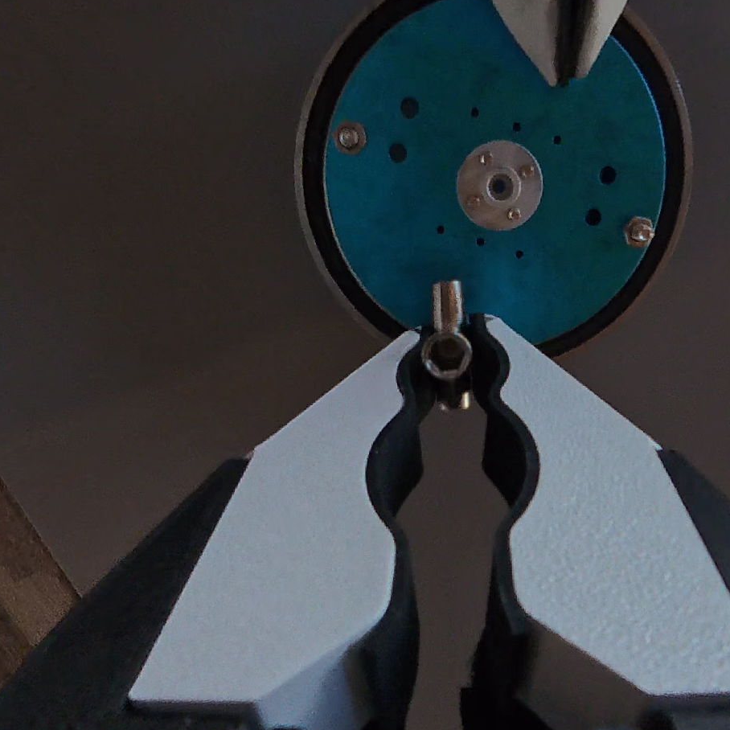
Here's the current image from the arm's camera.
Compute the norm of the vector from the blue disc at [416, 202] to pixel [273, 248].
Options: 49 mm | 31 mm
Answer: 49 mm
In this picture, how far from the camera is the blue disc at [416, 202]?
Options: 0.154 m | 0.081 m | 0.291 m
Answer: 0.154 m
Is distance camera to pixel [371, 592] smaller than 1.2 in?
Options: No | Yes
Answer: No
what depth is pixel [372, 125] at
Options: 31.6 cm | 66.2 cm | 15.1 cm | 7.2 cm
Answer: 15.1 cm
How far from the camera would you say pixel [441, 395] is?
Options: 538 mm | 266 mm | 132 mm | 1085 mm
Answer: 132 mm
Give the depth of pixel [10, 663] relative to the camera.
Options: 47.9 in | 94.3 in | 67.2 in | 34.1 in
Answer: 67.2 in
